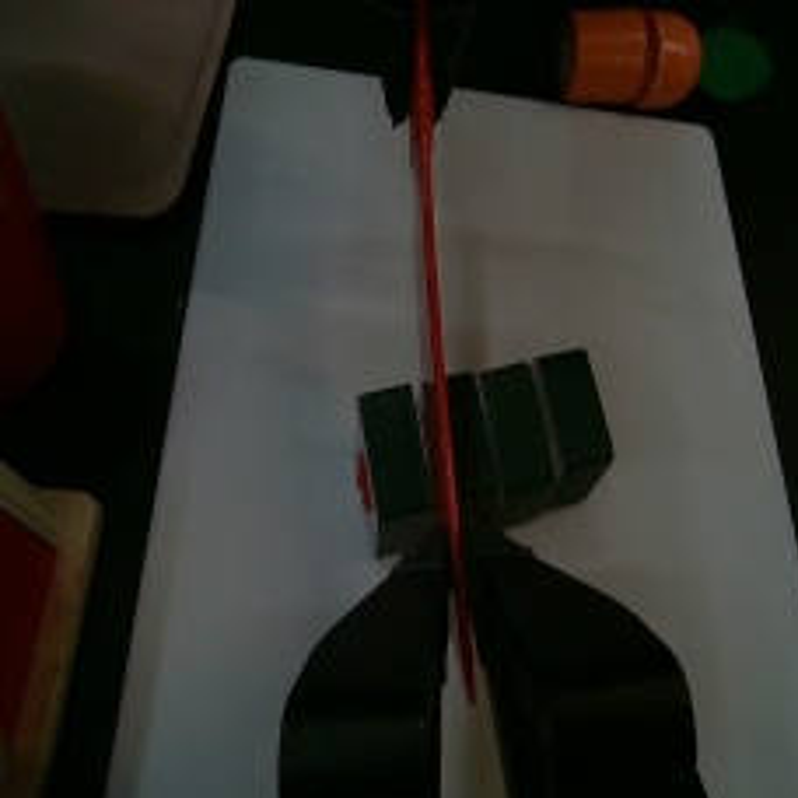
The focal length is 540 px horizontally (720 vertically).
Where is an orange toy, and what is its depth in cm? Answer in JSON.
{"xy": [635, 50], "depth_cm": 24.7}
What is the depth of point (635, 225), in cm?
24.6
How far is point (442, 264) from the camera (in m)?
0.227
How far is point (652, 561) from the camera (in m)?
0.193
